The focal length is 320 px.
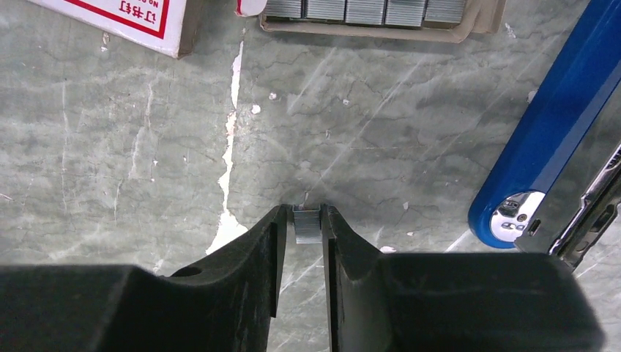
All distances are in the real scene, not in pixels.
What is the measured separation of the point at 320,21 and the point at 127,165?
10.3cm

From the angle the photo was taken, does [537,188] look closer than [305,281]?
Yes

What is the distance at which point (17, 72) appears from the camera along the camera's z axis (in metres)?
0.120

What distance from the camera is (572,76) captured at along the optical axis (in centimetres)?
11.4

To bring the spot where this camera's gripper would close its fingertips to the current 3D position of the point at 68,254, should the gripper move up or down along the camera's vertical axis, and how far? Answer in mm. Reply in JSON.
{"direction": "down", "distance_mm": 24}

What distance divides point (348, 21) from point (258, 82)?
0.040 m

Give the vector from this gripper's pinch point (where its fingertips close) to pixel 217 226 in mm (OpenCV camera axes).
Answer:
(-43, 7, 8)

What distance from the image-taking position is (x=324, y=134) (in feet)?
0.438

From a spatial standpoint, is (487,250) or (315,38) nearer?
(315,38)

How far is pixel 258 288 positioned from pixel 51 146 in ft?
0.383

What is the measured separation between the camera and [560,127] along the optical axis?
0.121m

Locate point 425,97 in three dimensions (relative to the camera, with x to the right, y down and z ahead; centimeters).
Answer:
(4.3, -3.0, 12.6)

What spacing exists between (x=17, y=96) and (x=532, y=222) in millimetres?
216

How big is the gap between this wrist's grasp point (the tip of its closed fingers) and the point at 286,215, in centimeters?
0.9

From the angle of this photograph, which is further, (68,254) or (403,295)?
(68,254)

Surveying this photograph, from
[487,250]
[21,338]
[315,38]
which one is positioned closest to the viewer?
[21,338]

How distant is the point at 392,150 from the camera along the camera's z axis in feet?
0.450

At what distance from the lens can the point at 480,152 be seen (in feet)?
0.452

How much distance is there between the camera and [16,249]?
16.4cm

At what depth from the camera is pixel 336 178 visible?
0.471 feet

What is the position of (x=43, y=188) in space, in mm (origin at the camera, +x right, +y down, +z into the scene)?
(-127, 6, 146)

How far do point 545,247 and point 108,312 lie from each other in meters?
0.142

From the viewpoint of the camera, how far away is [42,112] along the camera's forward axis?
0.128m

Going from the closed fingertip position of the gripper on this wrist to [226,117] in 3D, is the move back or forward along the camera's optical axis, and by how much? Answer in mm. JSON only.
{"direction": "back", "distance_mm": 19}

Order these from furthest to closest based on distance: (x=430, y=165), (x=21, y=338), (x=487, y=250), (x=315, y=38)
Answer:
(x=487, y=250) > (x=430, y=165) > (x=315, y=38) > (x=21, y=338)

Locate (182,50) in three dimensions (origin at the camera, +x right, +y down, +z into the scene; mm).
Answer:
(-45, -42, 106)

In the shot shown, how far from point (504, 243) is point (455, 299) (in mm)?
145
